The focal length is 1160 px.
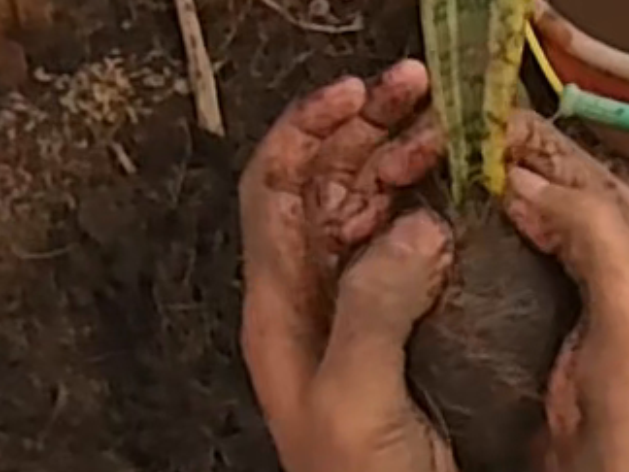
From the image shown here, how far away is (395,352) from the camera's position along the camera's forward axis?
0.304 metres

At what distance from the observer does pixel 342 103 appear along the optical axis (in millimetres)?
355

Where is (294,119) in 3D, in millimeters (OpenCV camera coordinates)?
(-6, -36, 360)

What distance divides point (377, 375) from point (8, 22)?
619mm

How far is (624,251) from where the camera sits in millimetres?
299

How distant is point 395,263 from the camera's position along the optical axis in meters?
0.302

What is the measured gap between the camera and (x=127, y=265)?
0.775 metres

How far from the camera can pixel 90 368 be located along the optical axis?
0.750m

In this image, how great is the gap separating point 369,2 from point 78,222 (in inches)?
9.99

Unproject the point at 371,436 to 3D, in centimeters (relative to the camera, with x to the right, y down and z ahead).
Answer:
(1.5, 5.2, 30.6)

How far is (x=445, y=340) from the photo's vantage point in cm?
30.5

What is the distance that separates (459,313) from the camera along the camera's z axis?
307mm

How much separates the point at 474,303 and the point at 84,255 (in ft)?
1.695

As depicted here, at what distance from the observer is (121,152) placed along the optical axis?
32.92 inches

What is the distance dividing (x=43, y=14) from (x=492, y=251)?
0.628 m

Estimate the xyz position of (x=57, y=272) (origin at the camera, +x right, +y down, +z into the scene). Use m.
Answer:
(-0.164, 0.023, 0.793)
